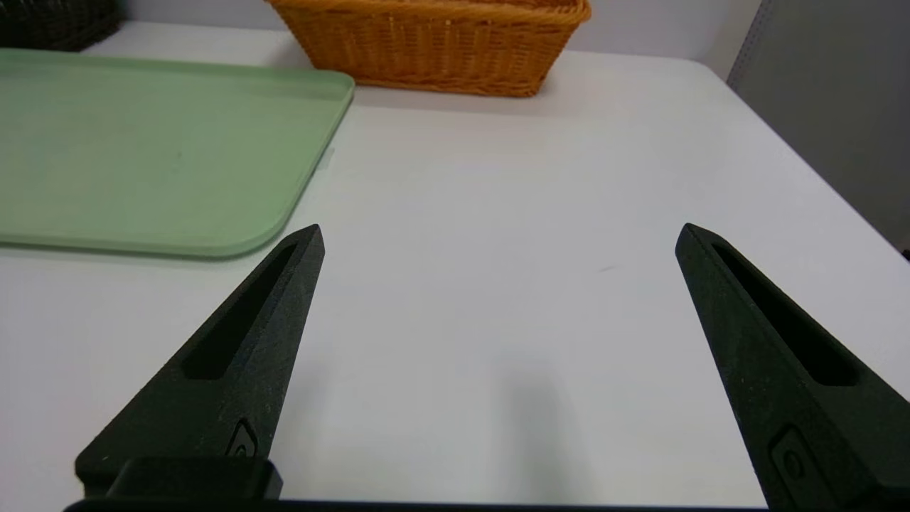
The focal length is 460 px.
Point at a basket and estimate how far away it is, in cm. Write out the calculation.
Position in the image: (478, 47)
Endpoints: (304, 48), (562, 48)
Size in the image = 562 - 304 = 258 px
Physical size ~ 23.7 cm
Depth = focal length * physical size / size in the image = 460 * 23.7 / 258 = 42.3 cm
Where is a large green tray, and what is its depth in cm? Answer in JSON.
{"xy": [159, 151], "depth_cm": 34.7}
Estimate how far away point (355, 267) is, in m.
0.269
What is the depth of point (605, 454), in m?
0.194
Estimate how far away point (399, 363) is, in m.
0.222
